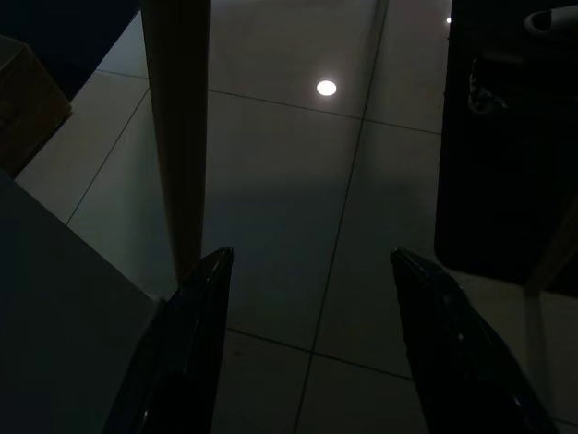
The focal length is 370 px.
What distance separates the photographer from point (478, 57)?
884 mm

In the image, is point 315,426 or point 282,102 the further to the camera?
point 282,102

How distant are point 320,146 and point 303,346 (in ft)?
1.531

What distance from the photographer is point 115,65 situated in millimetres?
1030

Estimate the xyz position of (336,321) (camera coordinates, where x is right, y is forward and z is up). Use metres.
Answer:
(0.090, 0.700, -0.198)

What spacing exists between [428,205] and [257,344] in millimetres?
476

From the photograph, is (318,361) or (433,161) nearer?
(318,361)

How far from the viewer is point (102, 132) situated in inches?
36.41

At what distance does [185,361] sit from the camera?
0.068 m

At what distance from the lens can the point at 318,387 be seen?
25.32 inches

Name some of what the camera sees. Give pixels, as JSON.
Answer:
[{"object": "table leg", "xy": [177, 125]}]

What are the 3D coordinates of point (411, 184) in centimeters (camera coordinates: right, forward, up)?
(28.1, 84.9, 7.5)

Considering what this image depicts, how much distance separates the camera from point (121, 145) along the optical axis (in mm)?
907

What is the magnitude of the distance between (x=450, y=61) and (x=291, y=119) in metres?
0.498

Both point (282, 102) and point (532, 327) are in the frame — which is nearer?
point (532, 327)

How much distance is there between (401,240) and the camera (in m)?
0.786

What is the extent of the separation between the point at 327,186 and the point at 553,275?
0.466 metres

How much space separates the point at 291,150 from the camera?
891 mm
